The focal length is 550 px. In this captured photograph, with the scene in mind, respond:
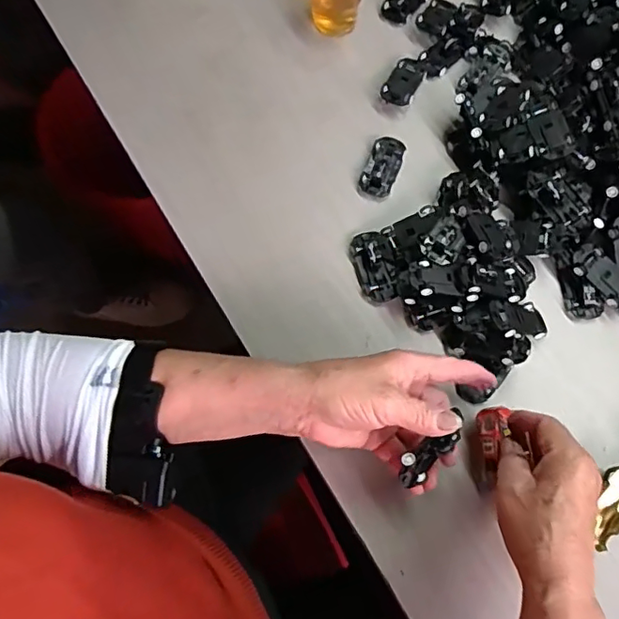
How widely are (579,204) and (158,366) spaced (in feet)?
1.192

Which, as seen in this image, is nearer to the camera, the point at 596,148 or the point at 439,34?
the point at 596,148

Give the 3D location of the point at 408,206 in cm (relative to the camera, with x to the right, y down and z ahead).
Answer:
(9.0, -9.4, 49.2)

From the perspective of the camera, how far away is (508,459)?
365 millimetres

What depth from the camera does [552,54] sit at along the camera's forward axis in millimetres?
521

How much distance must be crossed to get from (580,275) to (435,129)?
0.638ft

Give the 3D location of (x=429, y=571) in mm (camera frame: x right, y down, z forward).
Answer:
(87, 188, 382)

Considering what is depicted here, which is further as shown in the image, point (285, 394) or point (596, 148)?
point (596, 148)

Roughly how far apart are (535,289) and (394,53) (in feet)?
0.918

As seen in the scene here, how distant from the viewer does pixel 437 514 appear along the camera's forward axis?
1.314ft

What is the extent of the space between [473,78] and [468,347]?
27.7cm

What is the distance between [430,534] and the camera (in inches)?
15.52

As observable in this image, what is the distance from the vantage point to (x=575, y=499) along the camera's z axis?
0.314 m

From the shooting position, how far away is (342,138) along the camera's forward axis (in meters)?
0.523

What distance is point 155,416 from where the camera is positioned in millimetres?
370

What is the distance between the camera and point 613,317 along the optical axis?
1.479 ft

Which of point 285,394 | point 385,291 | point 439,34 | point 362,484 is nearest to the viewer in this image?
point 285,394

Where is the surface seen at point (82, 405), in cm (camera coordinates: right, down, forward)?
(-14.7, 6.3, 37.0)

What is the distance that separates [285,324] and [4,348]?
19.8 centimetres

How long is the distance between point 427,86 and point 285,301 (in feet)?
0.871

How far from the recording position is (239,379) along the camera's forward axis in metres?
0.366

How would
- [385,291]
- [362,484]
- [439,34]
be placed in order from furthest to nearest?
1. [439,34]
2. [385,291]
3. [362,484]
